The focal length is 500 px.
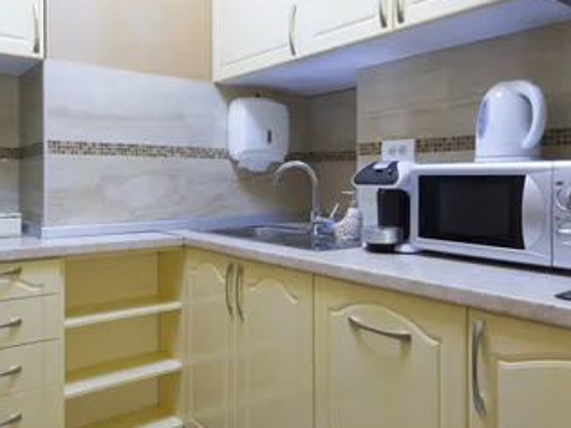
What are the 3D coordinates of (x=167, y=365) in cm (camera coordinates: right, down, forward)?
(-49, 61, 203)

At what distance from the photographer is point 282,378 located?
1555mm

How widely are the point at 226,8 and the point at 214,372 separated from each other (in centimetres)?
153

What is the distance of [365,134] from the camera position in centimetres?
207

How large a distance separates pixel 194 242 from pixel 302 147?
986 mm

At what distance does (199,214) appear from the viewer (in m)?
2.29

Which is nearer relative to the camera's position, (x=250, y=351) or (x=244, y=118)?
(x=250, y=351)

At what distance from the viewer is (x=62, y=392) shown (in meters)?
1.70

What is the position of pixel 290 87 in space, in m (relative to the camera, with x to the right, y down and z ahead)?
(0.01, -0.63, 2.44)

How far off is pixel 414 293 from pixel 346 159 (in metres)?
1.36

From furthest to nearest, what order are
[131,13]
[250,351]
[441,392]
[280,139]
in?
1. [280,139]
2. [131,13]
3. [250,351]
4. [441,392]

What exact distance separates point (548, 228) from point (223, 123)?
4.96 feet

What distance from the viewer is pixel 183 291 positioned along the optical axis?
201 centimetres

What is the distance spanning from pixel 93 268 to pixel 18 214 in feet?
1.19

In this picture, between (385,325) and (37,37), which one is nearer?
(385,325)

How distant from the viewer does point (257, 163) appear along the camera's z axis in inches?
94.5

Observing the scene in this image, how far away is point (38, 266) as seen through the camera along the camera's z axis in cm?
160

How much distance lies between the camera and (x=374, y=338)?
128 centimetres

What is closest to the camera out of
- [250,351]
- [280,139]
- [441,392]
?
[441,392]

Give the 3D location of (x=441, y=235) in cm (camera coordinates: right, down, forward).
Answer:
(42, 5, 146)

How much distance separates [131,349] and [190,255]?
1.79 ft

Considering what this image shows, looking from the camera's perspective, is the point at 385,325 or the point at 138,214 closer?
the point at 385,325

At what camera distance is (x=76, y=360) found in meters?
1.99
